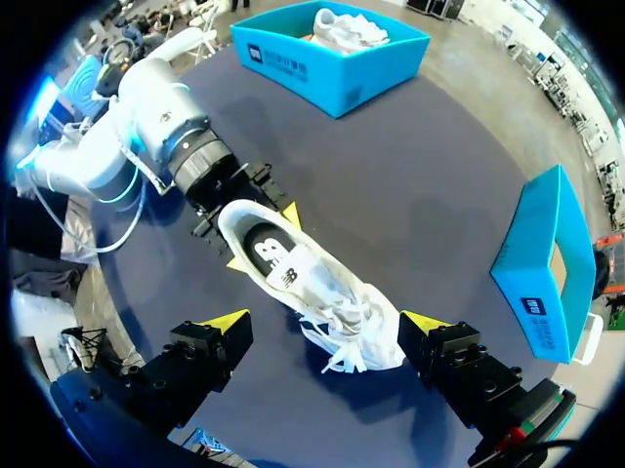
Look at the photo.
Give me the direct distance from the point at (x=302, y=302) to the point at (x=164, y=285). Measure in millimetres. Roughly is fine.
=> I'd say 283 millimeters.
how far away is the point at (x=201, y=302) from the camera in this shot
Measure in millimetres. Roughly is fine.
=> 279 millimeters from the camera.
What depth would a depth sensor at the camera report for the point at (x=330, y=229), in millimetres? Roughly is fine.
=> Depth: 303 millimeters.
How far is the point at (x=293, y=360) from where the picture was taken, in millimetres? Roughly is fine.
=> Maybe 268 millimeters.
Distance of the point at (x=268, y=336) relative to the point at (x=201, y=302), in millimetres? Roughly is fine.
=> ~123 millimeters
